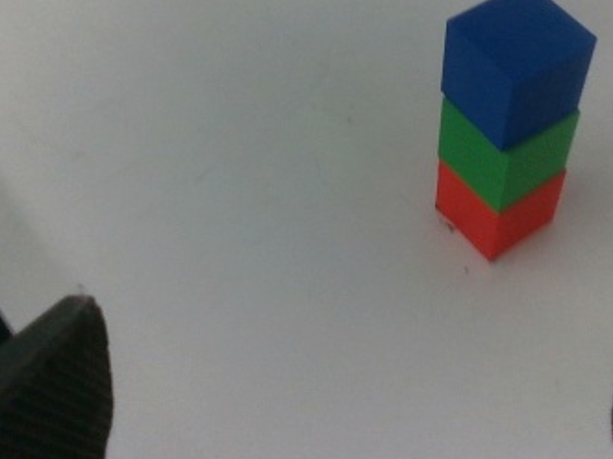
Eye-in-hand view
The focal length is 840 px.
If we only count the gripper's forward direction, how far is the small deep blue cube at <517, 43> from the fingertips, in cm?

Something like 27.1 cm.

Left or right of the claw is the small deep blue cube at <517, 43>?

Looks like right.

